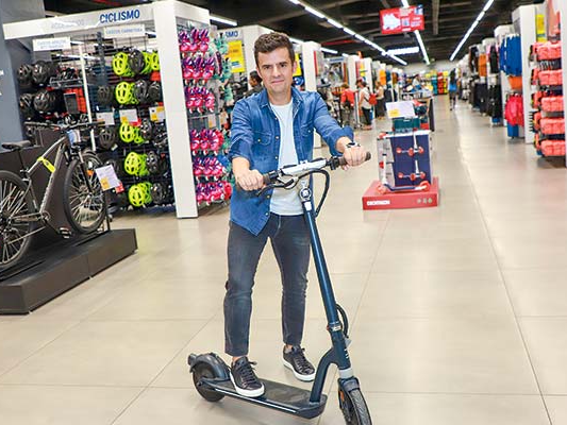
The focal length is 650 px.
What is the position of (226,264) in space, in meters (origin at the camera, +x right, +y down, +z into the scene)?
(-0.48, 0.44, 5.48)

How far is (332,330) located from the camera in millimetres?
2482

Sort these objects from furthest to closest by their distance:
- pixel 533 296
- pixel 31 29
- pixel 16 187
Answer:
pixel 31 29
pixel 16 187
pixel 533 296

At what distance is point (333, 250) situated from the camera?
5.71 m

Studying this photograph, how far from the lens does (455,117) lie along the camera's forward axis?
2332cm

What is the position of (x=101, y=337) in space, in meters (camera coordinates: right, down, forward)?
(-1.12, 0.77, 4.00)

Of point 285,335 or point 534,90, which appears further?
point 534,90

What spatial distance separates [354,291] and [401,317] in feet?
1.99

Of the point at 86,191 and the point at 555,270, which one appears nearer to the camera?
the point at 555,270

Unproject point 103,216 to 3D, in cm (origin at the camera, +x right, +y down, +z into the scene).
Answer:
(-175, 4, 629)

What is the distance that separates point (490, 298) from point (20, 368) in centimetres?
285

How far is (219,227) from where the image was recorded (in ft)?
23.5

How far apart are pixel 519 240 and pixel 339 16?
21.6 m

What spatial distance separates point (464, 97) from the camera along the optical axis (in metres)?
36.8

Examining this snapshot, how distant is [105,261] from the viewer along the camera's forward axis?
569 cm

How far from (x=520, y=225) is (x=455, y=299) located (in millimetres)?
2148

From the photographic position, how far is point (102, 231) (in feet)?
21.4

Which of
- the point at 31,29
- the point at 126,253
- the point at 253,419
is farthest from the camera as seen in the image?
the point at 31,29

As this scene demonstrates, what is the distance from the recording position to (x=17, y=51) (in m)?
8.54

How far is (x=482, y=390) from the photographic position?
115 inches

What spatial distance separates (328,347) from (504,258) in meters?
2.06

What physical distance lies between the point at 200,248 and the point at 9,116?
13.5ft

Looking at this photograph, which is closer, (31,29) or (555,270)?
(555,270)
